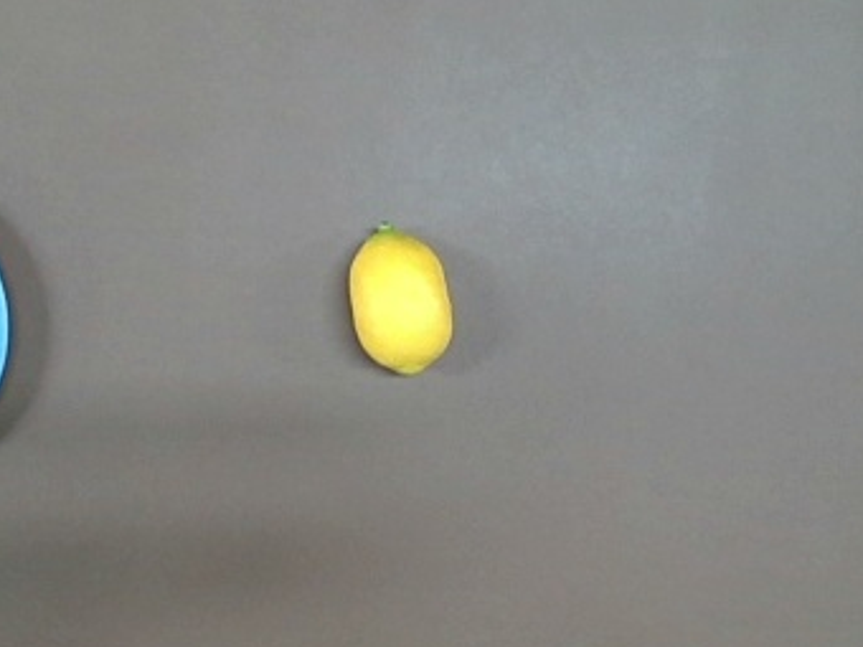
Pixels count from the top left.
will need to grip the yellow lemon, how wide is it
Options: 2.6 centimeters | 5.8 centimeters | 3.9 centimeters | 1.7 centimeters
5.8 centimeters
How far does the yellow lemon lie from the point of view of this shot?
Options: 17.4 centimeters | 57.0 centimeters | 31.5 centimeters | 103.1 centimeters
57.0 centimeters
What would a ruler say the yellow lemon is, lengthwise?
Options: 5.9 centimeters | 8.3 centimeters
8.3 centimeters
